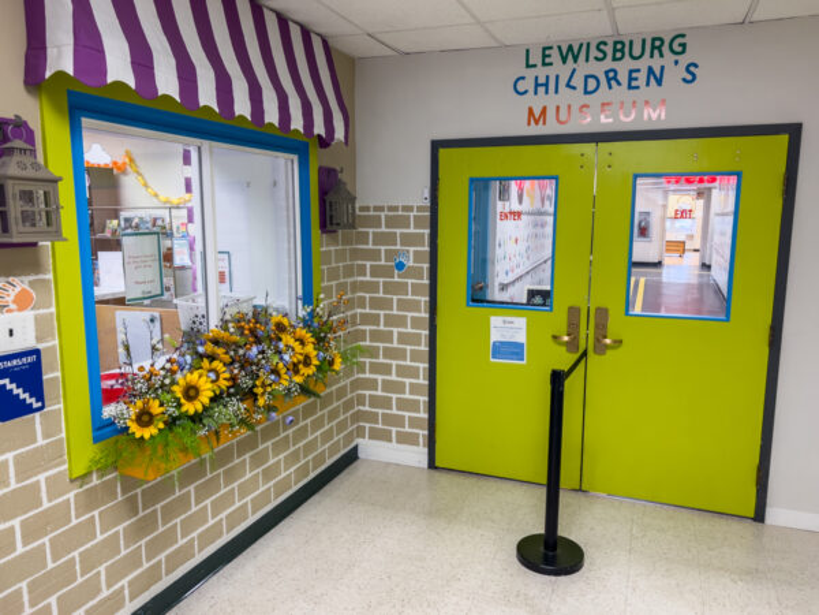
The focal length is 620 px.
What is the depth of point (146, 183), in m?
2.800
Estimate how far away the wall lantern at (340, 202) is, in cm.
375.4
